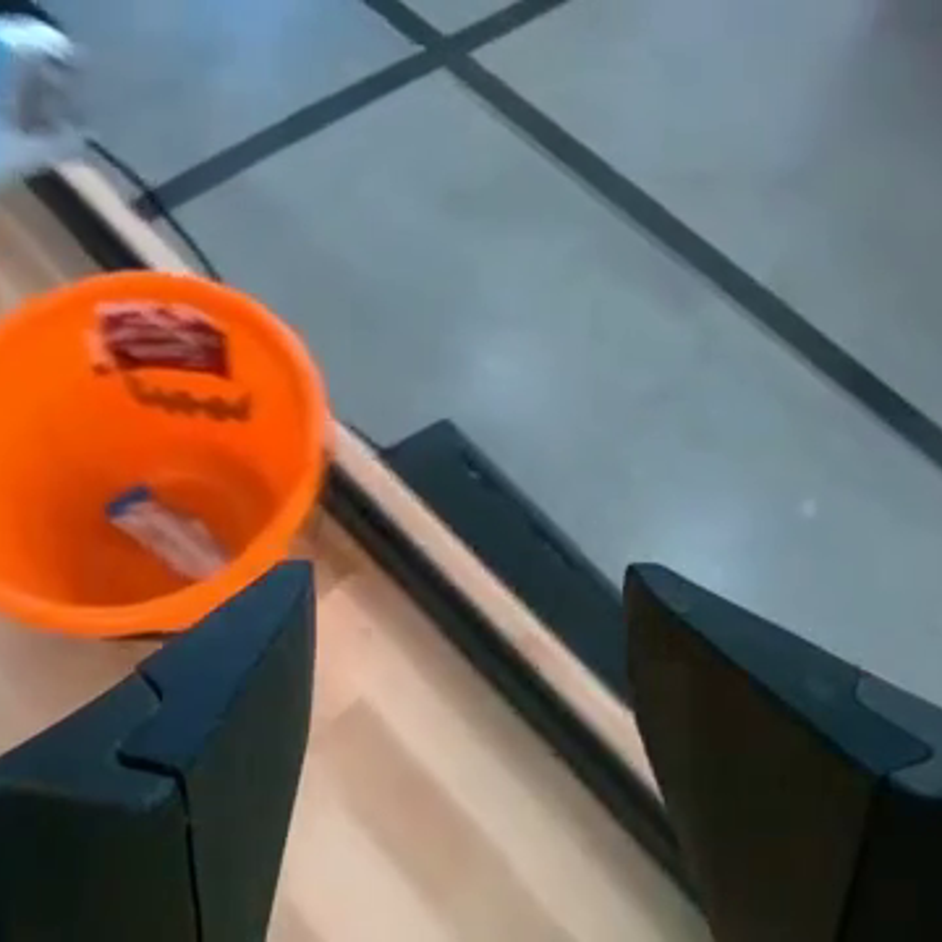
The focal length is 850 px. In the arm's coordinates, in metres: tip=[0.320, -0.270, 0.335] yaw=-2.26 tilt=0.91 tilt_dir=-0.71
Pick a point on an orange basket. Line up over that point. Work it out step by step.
Orange basket: at (56, 427)
Where the gripper would land: (418, 877)
Offset right in the image: about -0.182 m
Offset up in the image: about 0.194 m
Image right, in the arm's axes = (cos(yaw), sin(yaw)) = (cos(-2.26), sin(-2.26)) = (-0.636, -0.772)
Image up, in the arm's axes = (-sin(yaw), cos(yaw)) = (0.772, -0.636)
Move = offset right * image right + offset up * image up = -0.182 * (-0.636, -0.772) + 0.194 * (0.772, -0.636) = (0.266, 0.017) m
Goal = tip + move = (0.320, -0.270) + (0.266, 0.017) = (0.586, -0.253) m
Length of the move = sqrt(0.266^2 + 0.017^2) = 0.267 m
Lined up to begin with (within 0.02 m)? 0.267 >= 0.02, so no
